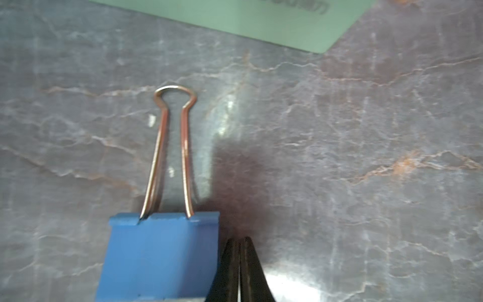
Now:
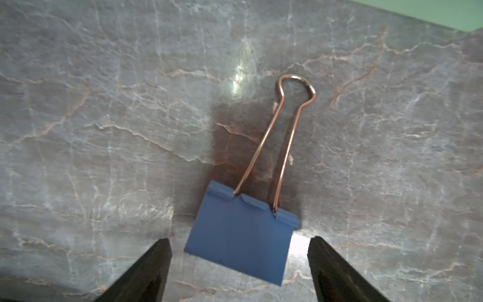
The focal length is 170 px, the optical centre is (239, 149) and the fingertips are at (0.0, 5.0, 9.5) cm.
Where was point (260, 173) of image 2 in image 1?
[139, 186]
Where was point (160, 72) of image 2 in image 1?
[36, 89]
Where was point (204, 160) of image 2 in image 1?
[78, 175]
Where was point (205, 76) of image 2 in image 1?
[81, 92]
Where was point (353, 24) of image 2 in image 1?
[219, 47]
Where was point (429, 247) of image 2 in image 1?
[333, 264]
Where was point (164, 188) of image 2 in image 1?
[32, 206]
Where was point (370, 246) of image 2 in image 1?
[268, 266]
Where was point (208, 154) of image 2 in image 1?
[83, 168]
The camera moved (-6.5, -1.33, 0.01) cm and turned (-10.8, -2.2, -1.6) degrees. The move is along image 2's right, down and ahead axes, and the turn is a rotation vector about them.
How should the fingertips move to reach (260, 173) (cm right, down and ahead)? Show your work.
Match in image 1: (139, 186)
Lens distortion: small
Without the rotation = (139, 186) rotated by (10.8, 2.2, 1.6) degrees = (149, 150)
Parallax in x = 149 - 260 = -111 px
Pixels from centre = 149 - 239 = -90 px
Depth = (focal length × move right - pixels from centre × move ahead) / parallax = (170 × (-6.5) - (-90) × 0.01) / (-111) = (-1105 - (-0.9)) / (-111) = -1104.1 / (-111) = 9.9 cm
Right of the camera = (x - centre x) × depth / focal length = (260 - 239) × 9.9 / 170 = 1.2 cm
Down from the camera = (y - centre y) × depth / focal length = (173 - 149) × 9.9 / 170 = 1.4 cm
Offset = (right, down, depth) - fingertips = (1.2, 1.4, 9.9) - (0.0, 5.0, 9.5) = (1.2, -3.6, 0.4) cm
If I closed now, would that point be between the fingertips? no
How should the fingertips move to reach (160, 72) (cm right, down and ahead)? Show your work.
Match in image 1: (36, 89)
Lens distortion: small
Without the rotation = (36, 89) rotated by (10.8, 2.2, 1.6) degrees = (36, 48)
Parallax in x = 36 - 160 = -124 px
Pixels from centre = 36 - 239 = -203 px
Depth = (focal length × move right - pixels from centre × move ahead) / parallax = (170 × (-6.5) - (-203) × 0.01) / (-124) = (-1105 - (-2.03)) / (-124) = -1102.97 / (-124) = 8.9 cm
Right of the camera ≈ -4.1 cm
Down from the camera ≈ -3.8 cm
Offset = (right, down, depth) - fingertips = (-4.1, -3.8, 8.9) - (0.0, 5.0, 9.5) = (-4.1, -8.8, -0.6) cm
If I closed now, would that point be between the fingertips? no
